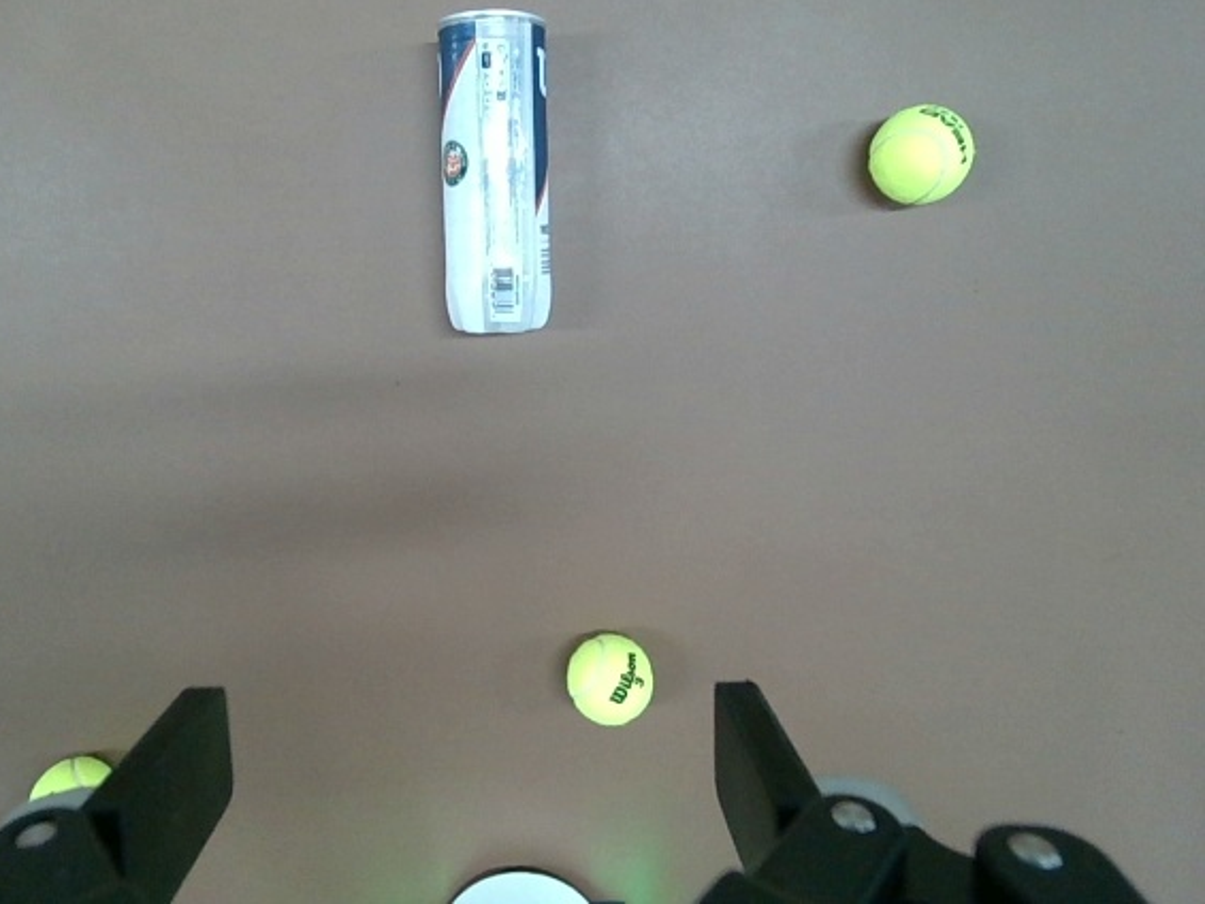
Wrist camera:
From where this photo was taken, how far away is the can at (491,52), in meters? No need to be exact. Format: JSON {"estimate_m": 0.53}
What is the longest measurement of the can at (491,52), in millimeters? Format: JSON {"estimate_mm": 207}
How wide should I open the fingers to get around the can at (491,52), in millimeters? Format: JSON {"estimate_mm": 71}
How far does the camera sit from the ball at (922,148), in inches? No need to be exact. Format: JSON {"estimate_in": 22}
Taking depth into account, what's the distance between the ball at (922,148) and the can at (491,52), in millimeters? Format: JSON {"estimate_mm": 295}
